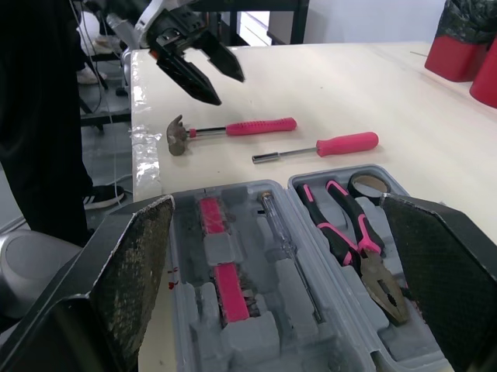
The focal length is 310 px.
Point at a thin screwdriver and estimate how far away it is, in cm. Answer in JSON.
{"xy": [358, 142], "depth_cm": 37.9}
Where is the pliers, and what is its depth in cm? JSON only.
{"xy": [363, 256], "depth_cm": 25.0}
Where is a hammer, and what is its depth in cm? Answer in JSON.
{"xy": [176, 135], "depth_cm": 38.7}
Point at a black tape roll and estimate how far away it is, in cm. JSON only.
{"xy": [366, 184], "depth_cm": 32.4}
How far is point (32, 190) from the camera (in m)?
0.797
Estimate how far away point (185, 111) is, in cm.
46.1
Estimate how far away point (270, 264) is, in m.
0.250
